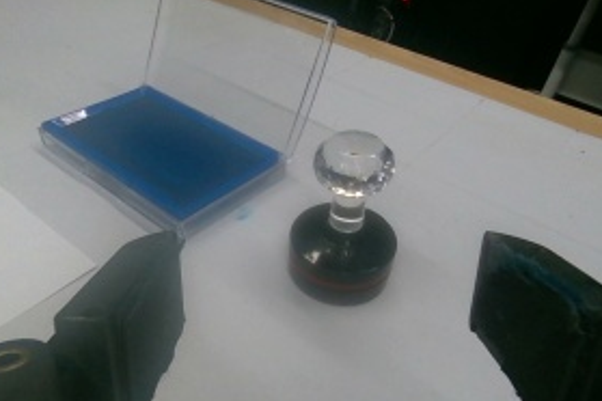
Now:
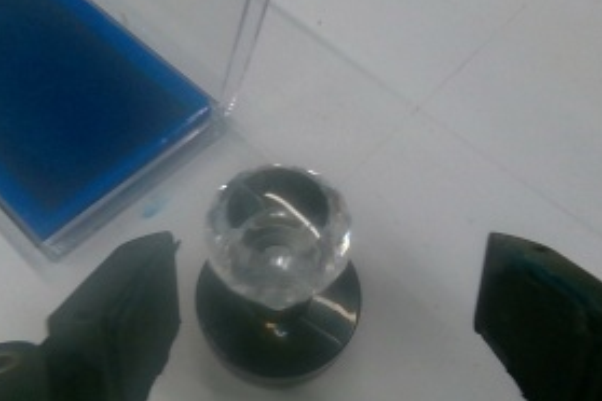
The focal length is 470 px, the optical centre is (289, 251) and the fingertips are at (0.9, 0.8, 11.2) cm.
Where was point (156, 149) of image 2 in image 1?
[245, 178]
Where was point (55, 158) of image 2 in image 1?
[180, 181]
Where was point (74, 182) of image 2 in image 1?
[192, 194]
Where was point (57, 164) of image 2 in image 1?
[182, 184]
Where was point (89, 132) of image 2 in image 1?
[201, 169]
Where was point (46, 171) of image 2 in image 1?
[176, 187]
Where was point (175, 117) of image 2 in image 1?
[257, 161]
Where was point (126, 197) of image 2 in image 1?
[225, 207]
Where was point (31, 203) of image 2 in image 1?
[168, 201]
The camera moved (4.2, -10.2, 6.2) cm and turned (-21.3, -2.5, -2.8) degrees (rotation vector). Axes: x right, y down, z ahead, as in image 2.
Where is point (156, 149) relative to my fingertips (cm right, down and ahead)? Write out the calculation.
Same point in image 1: (245, 178)
Lens distortion: small
Without the rotation = (245, 178) rotated by (21.3, 2.5, 2.8) degrees = (270, -23)
Disparity in y = -23 - 149 = -172 px
Pixels from centre = -23 - 251 = -274 px
Depth = (focal length * move down - pixels from centre * move ahead) / disparity = (470 * (-10.2) - (-274) * 6.2) / (-172) = (-4794 - (-1698.8)) / (-172) = -3095.2 / (-172) = 18.0 cm
Right of the camera = (x - centre x) * depth / focal length = (156 - 289) * 18.0 / 470 = -5.1 cm
Down from the camera = (y - centre y) * depth / focal length = (149 - 251) * 18.0 / 470 = -3.9 cm
Offset = (right, down, depth) - fingertips = (-5.1, -3.9, 18.0) - (0.9, 0.8, 11.2) = (-6.0, -4.7, 6.8) cm
Between the fingers? no
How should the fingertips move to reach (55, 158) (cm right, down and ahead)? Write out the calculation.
Same point in image 1: (180, 181)
Lens distortion: small
Without the rotation = (180, 181) rotated by (21.3, 2.5, 2.8) degrees = (197, -22)
Disparity in y = -22 - 158 = -180 px
Pixels from centre = -22 - 251 = -273 px
Depth = (focal length * move down - pixels from centre * move ahead) / disparity = (470 * (-10.2) - (-273) * 6.2) / (-180) = (-4794 - (-1692.6)) / (-180) = -3101.4 / (-180) = 17.2 cm
Right of the camera = (x - centre x) * depth / focal length = (55 - 289) * 17.2 / 470 = -8.6 cm
Down from the camera = (y - centre y) * depth / focal length = (158 - 251) * 17.2 / 470 = -3.4 cm
Offset = (right, down, depth) - fingertips = (-8.6, -3.4, 17.2) - (0.9, 0.8, 11.2) = (-9.5, -4.2, 6.0) cm
Between the fingers? no
